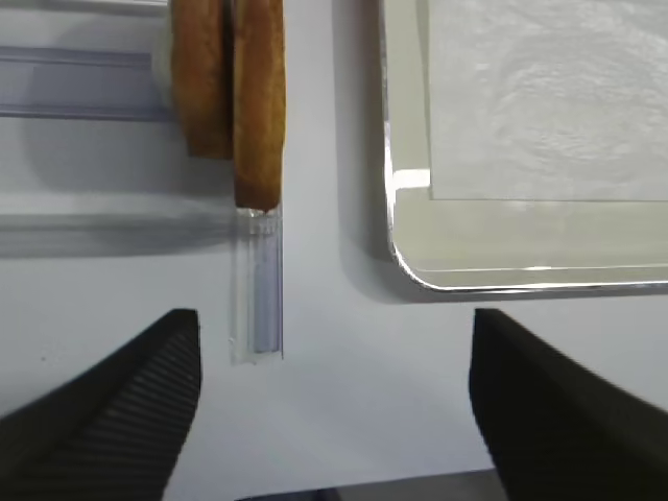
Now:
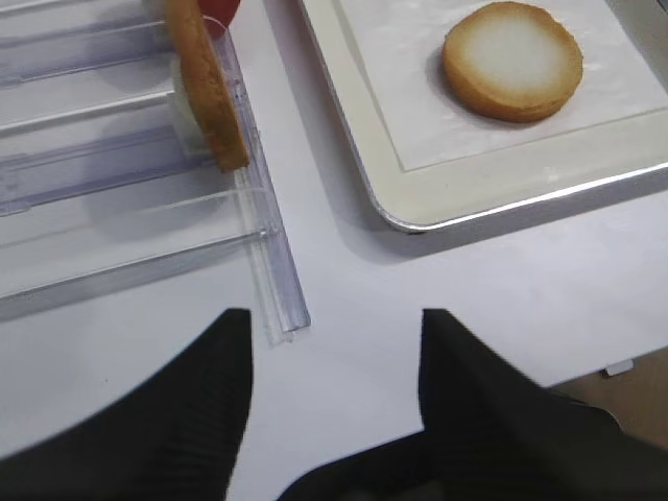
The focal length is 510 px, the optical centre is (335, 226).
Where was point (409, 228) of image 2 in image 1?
[416, 279]
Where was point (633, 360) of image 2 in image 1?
hidden
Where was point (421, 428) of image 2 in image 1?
[361, 483]
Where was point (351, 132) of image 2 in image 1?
[390, 135]
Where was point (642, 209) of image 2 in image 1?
[654, 312]
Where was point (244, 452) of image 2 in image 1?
[177, 468]
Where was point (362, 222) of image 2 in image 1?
[368, 246]
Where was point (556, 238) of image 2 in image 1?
[560, 320]
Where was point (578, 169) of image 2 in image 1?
[612, 250]
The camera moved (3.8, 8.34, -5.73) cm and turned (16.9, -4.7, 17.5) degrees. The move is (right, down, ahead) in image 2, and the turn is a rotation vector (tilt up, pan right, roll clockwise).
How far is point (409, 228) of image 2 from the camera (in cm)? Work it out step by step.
In image 1: (416, 279)
Lens distortion: small
With the camera's turn undone = (416, 279) rotated by (-16.9, 4.7, -17.5) degrees = (504, 404)
Parallax in y = 404 - 228 = 176 px
Pixels from centre = 404 - 226 = 178 px
Depth = (focal length * move down - pixels from centre * move ahead) / parallax = (510 * 8.34 - 178 * (-5.73)) / 176 = (4253.4 - (-1019.94)) / 176 = 5273.34 / 176 = 30.0 cm
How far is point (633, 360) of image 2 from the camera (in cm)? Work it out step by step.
In image 1: hidden, so can't triangulate
Depth ≈ 29.2 cm
